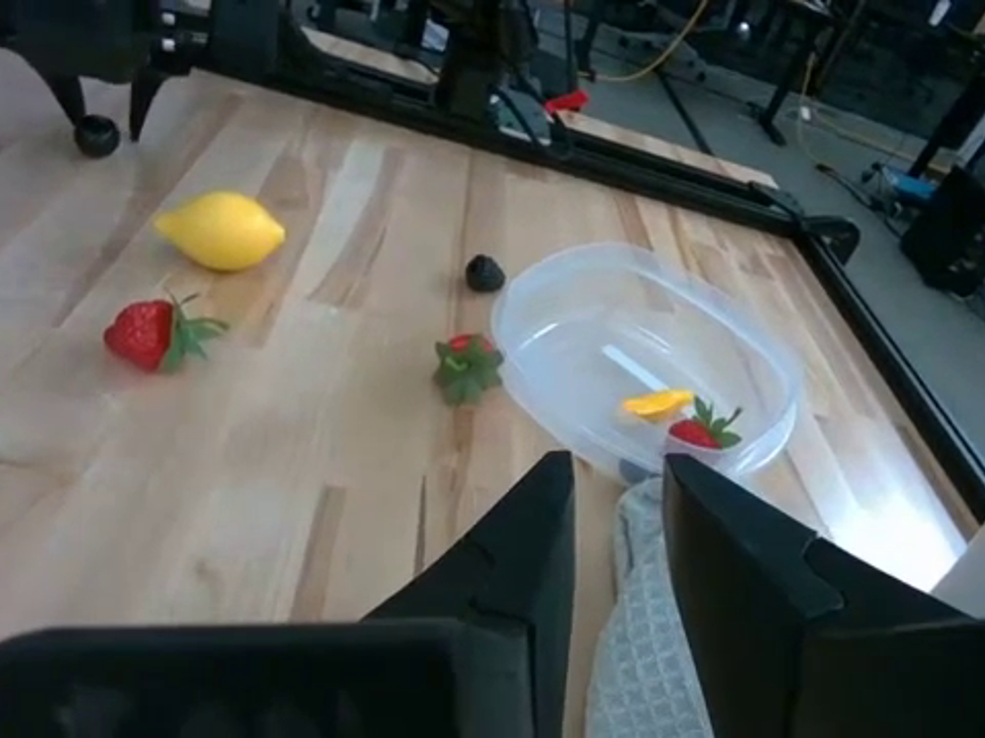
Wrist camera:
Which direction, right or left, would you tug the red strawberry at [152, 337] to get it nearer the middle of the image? right
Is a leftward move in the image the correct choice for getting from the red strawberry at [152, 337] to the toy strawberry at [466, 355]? no
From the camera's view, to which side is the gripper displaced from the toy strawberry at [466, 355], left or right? right
